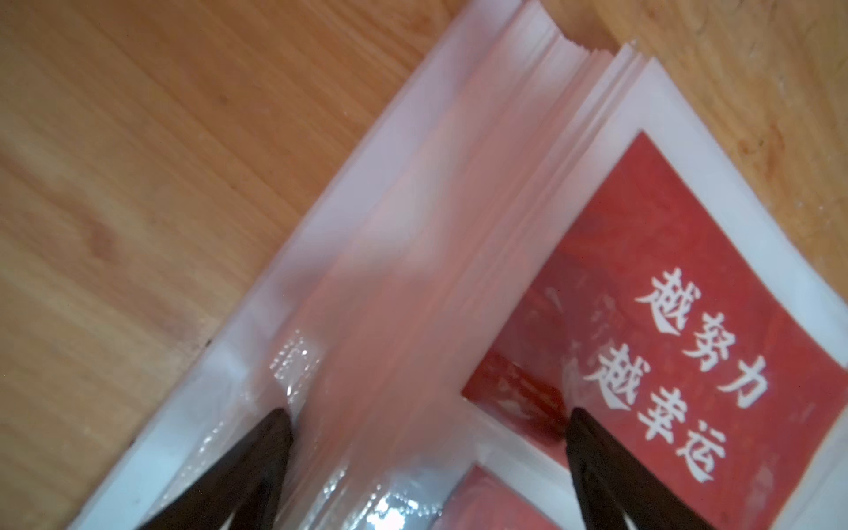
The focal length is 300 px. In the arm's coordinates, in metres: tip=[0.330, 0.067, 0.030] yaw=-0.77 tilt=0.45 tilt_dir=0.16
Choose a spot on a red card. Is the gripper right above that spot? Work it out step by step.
Red card: at (646, 324)
Going straight down, the gripper lands at: (425, 427)
Error right in the image ≈ 0.074 m
Error up in the image ≈ 0.029 m
Image right, in the arm's axes = (cos(yaw), sin(yaw)) = (cos(-0.77), sin(-0.77)) = (0.718, -0.696)
Image up, in the arm's axes = (-sin(yaw), cos(yaw)) = (0.696, 0.718)
Move = error right × image right + error up × image up = 0.074 × (0.718, -0.696) + 0.029 × (0.696, 0.718) = (0.073, -0.031) m
Goal = tip + move = (0.330, 0.067) + (0.073, -0.031) = (0.403, 0.036) m
Distance to move = √(0.073² + (-0.031)²) = 0.079 m
Lined up (within 0.02 m)? 0.079 ≥ 0.02, so no
